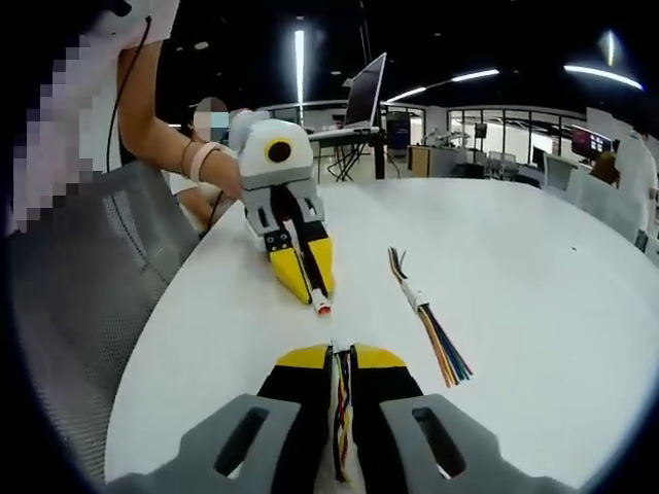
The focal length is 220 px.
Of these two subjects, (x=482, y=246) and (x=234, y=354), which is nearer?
(x=234, y=354)

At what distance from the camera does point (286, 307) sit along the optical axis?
0.173 m

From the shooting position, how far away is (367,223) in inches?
12.58

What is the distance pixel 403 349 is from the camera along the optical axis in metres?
0.129

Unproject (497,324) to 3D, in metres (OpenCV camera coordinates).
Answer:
(0.128, 0.058, 0.130)

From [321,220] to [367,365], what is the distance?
14.6 centimetres

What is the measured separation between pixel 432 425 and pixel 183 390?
147 mm

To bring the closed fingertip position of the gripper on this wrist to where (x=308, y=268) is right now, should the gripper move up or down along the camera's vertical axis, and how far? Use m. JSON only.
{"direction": "up", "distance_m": 0.040}

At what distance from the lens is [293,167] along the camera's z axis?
20.0cm

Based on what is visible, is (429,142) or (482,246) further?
(429,142)

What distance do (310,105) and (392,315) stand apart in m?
6.240

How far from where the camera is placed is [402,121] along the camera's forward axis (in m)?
4.889

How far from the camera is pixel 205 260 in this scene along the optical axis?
0.820 feet

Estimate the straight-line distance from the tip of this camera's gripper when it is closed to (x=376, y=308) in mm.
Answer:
45

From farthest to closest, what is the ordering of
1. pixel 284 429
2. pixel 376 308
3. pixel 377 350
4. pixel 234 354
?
pixel 376 308, pixel 234 354, pixel 377 350, pixel 284 429

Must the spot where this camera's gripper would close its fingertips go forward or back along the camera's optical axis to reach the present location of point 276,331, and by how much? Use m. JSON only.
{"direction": "forward", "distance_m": 0.022}

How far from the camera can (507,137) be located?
3400 millimetres

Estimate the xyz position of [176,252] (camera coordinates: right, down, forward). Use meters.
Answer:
(-0.230, 0.002, 0.253)

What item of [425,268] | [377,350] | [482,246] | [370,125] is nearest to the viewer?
[377,350]

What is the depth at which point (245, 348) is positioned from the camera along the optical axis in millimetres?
135

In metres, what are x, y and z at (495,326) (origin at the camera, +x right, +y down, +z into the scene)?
(0.125, 0.059, 0.129)

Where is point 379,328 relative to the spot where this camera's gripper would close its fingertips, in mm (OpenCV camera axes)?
(20, 1, 20)

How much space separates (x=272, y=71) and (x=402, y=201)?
4.791m

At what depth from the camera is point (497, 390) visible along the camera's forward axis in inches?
3.32

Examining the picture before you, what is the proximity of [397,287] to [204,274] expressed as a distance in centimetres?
21.4

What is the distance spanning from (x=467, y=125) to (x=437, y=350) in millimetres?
6506

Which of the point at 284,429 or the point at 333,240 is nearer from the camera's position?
the point at 284,429
